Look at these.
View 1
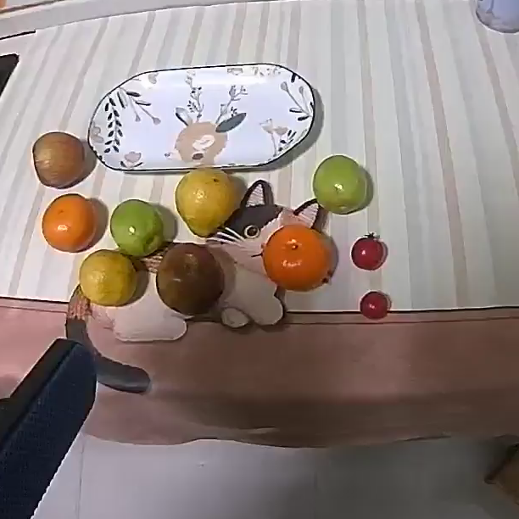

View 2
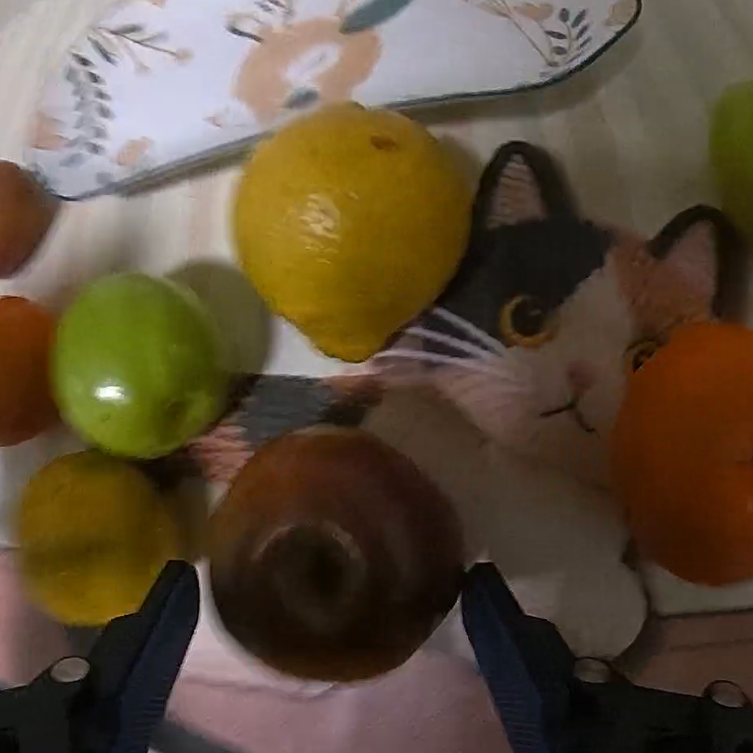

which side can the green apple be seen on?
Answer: left
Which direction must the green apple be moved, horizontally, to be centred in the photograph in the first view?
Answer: left
